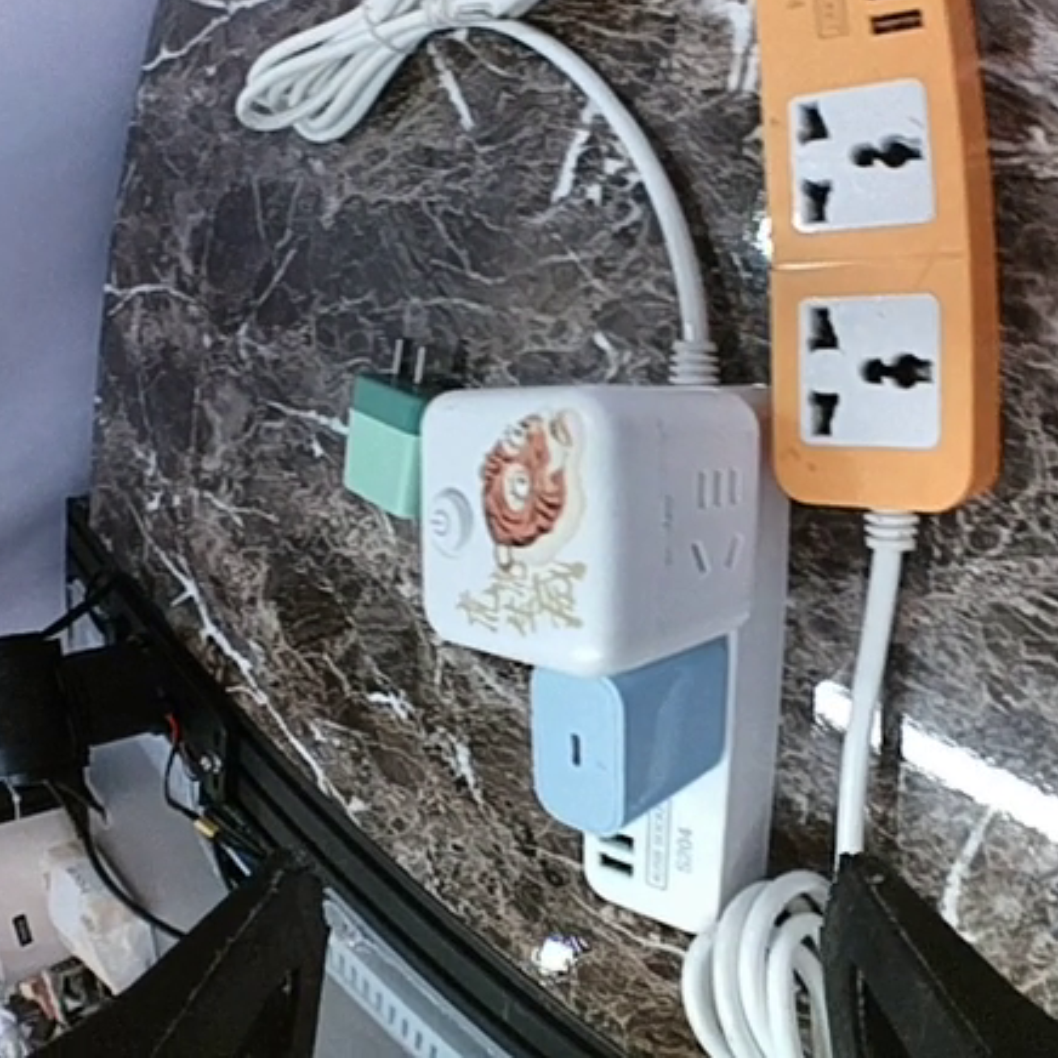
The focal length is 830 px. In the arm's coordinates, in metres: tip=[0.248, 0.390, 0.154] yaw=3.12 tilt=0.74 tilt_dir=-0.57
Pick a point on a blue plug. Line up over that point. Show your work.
Blue plug: pixel (636, 746)
Where the gripper would land: (914, 634)
Error right in the picture ≈ -0.042 m
Error up in the picture ≈ -0.015 m
Picture right, in the arm's axes = (cos(yaw), sin(yaw)) = (cos(3.12), sin(3.12)) = (-1.000, 0.022)
Picture up, in the arm's axes = (-sin(yaw), cos(yaw)) = (-0.022, -1.000)
Move = error right · picture right + error up · picture up = -0.042 · (-1.000, 0.022) + (-0.015) · (-0.022, -1.000) = (0.042, 0.014) m
Goal = tip + move = (0.248, 0.390) + (0.042, 0.014) = (0.290, 0.404) m
Length of the move = √(0.042² + 0.014²) = 0.044 m
Lined up to begin with (within 0.02 m)? 0.044 ≥ 0.02, so no
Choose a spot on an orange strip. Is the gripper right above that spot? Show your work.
Orange strip: pixel (869, 185)
Where the gripper would land: (914, 634)
Error right in the picture ≈ -0.002 m
Error up in the picture ≈ 0.109 m
Picture right, in the arm's axes = (cos(yaw), sin(yaw)) = (cos(3.12), sin(3.12)) = (-1.000, 0.022)
Picture up, in the arm's axes = (-sin(yaw), cos(yaw)) = (-0.022, -1.000)
Move = error right · picture right + error up · picture up = -0.002 · (-1.000, 0.022) + 0.109 · (-0.022, -1.000) = (0.000, -0.109) m
Goal = tip + move = (0.248, 0.390) + (0.000, -0.109) = (0.248, 0.281) m
Length of the move = √(0.000² + (-0.109)²) = 0.109 m
Lined up (within 0.02 m)? 0.109 ≥ 0.02, so no
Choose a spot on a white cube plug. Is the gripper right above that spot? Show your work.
White cube plug: pixel (586, 525)
Where the gripper would land: (914, 634)
Error right in the picture ≈ -0.038 m
Error up in the picture ≈ 0.037 m
Picture right, in the arm's axes = (cos(yaw), sin(yaw)) = (cos(3.12), sin(3.12)) = (-1.000, 0.022)
Picture up, in the arm's axes = (-sin(yaw), cos(yaw)) = (-0.022, -1.000)
Move = error right · picture right + error up · picture up = -0.038 · (-1.000, 0.022) + 0.037 · (-0.022, -1.000) = (0.037, -0.038) m
Goal = tip + move = (0.248, 0.390) + (0.037, -0.038) = (0.285, 0.352) m
Length of the move = √(0.037² + (-0.038)²) = 0.053 m
Lined up (within 0.02 m)? 0.053 ≥ 0.02, so no
